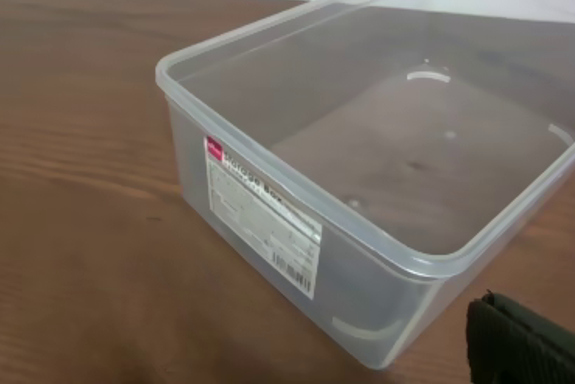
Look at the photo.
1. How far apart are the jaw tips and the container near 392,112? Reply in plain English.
From the end effector fingertips to the container near 392,112 it is 14.2 inches.
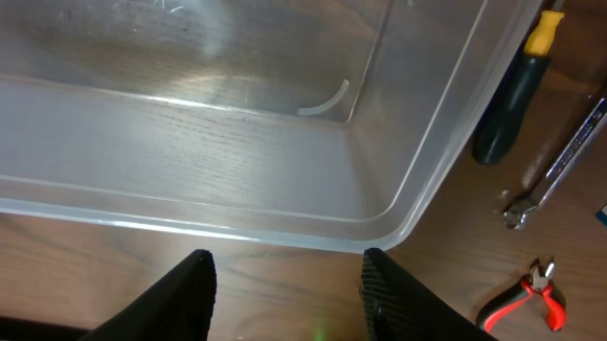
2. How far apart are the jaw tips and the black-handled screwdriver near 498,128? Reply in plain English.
From the end effector fingertips to the black-handled screwdriver near 498,128 it is 7.5 inches.
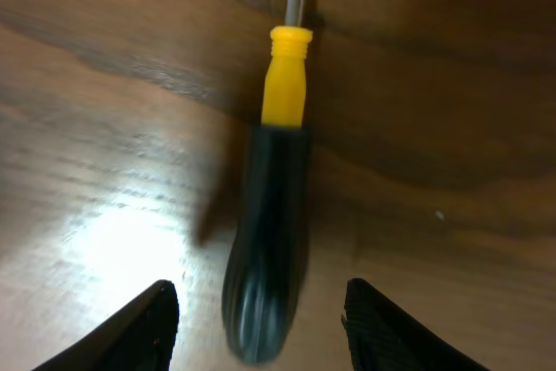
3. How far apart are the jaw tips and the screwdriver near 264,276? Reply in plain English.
From the end effector fingertips to the screwdriver near 264,276 it is 0.4 inches.
